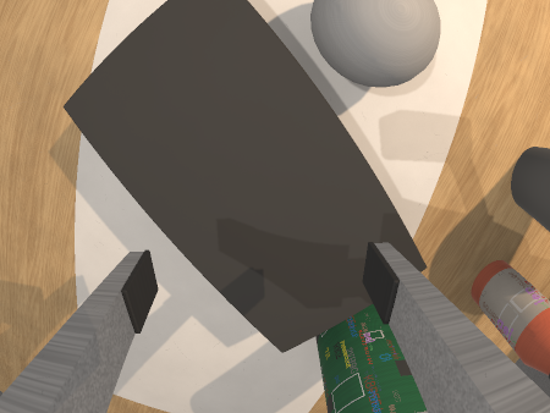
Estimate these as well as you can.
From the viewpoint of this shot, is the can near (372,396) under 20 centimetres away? Yes.
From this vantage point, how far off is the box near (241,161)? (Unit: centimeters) 14.1
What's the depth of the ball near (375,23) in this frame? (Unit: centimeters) 10.7
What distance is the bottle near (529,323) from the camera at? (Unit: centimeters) 15.7
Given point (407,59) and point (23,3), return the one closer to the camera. point (407,59)
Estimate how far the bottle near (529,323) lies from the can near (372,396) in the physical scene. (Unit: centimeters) 13.4
